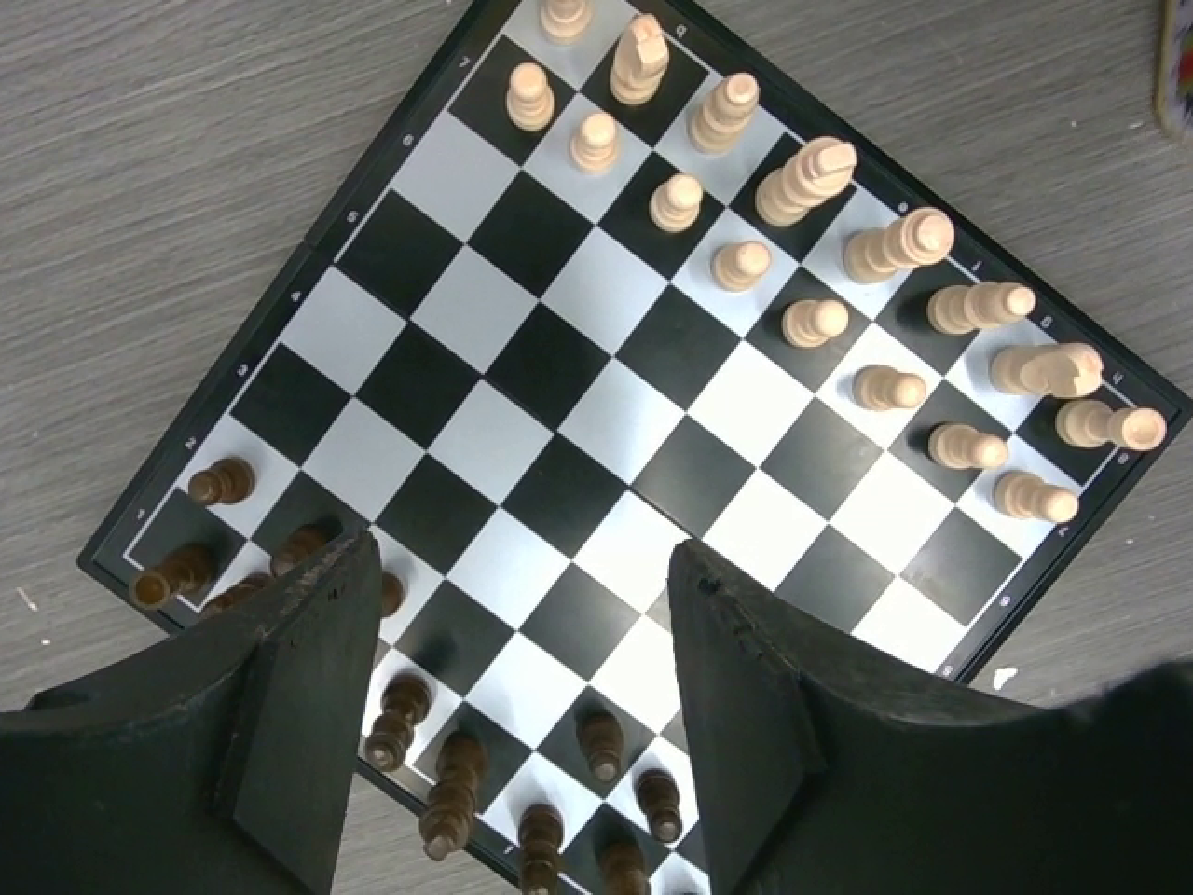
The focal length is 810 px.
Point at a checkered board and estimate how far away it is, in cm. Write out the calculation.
Position in the image: (498, 390)
Opposite edges: (400, 797), (876, 150)
Size in the image = √((876 − 400)² + (797 − 150)²) = 803 px
Actual size ≈ 28.0 cm
Distance from the camera = focal length × actual size / size in the image = 810 × 28.0 / 803 = 28.2 cm
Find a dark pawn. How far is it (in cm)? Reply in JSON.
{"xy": [405, 698], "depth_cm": 27.3}
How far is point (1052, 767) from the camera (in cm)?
4.4
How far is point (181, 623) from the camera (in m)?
0.287
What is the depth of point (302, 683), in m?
0.098
